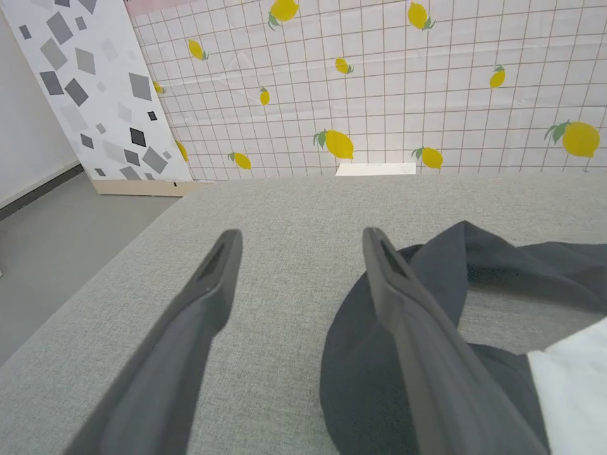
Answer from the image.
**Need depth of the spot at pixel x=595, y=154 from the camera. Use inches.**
Around 30.5 inches.

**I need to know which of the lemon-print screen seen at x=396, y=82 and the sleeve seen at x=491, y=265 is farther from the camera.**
The lemon-print screen sits farther back.

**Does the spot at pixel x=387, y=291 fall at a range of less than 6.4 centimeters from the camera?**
no

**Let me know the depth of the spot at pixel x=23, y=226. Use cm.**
134.6 centimeters, roughly.

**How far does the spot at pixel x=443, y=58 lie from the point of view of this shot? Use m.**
Around 0.746 meters.

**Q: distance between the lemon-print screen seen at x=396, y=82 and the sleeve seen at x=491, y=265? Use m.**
The distance is about 0.723 meters.

